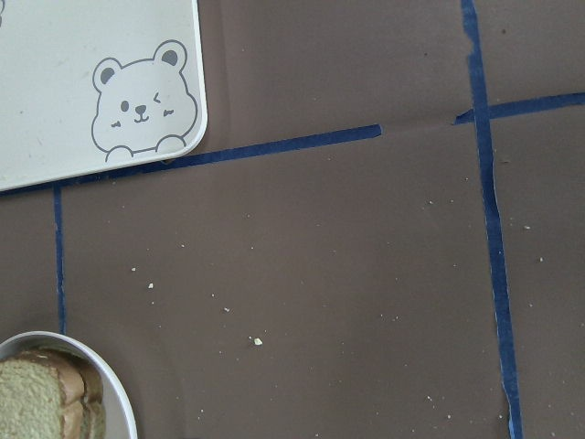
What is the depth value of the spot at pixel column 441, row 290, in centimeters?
31.1
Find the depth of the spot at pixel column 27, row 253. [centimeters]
43.3
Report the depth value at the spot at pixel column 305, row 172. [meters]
0.346
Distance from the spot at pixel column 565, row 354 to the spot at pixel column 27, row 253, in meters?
0.483
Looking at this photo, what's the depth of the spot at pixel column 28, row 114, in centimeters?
43.9
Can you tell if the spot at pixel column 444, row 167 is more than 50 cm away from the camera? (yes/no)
no
